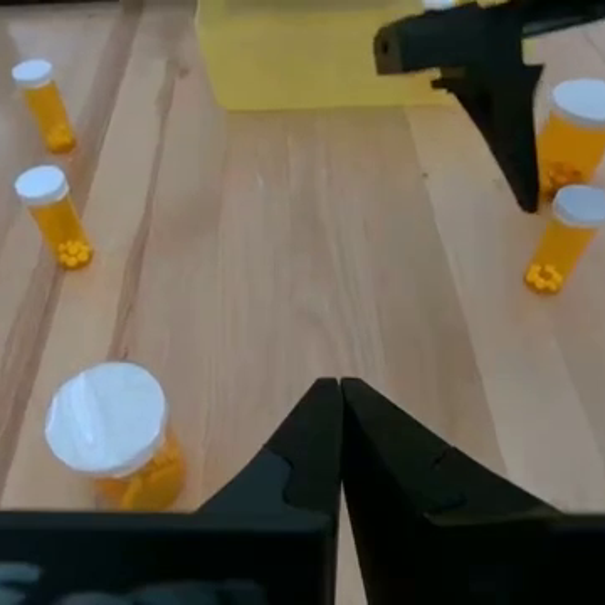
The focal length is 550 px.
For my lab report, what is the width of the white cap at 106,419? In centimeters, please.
Around 4.4 cm, I'd say.
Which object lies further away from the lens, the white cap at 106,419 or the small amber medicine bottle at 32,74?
That's the small amber medicine bottle.
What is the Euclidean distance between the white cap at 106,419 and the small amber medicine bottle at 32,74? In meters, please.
Around 0.275 m.
